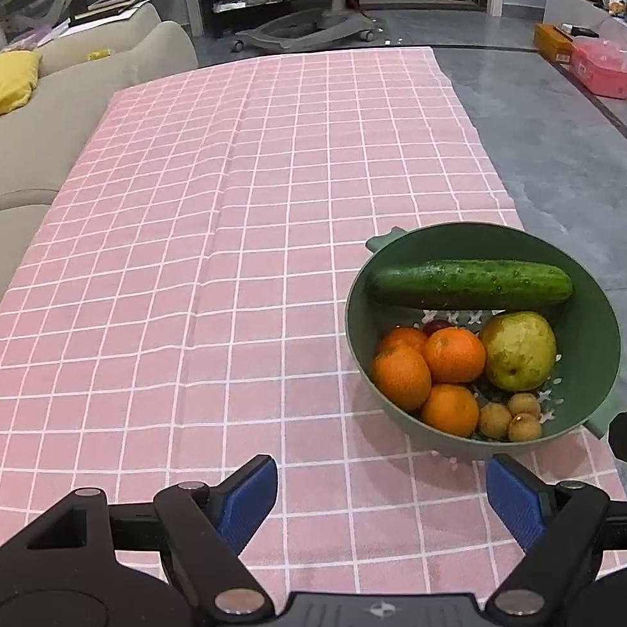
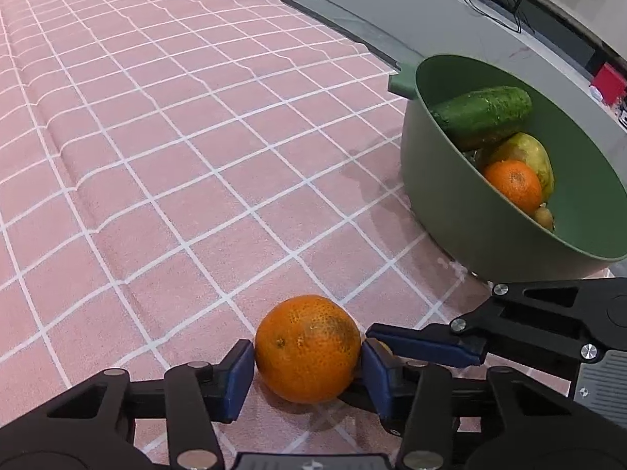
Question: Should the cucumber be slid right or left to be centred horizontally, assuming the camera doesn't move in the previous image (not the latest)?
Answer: Left.

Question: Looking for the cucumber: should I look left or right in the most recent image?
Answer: Right.

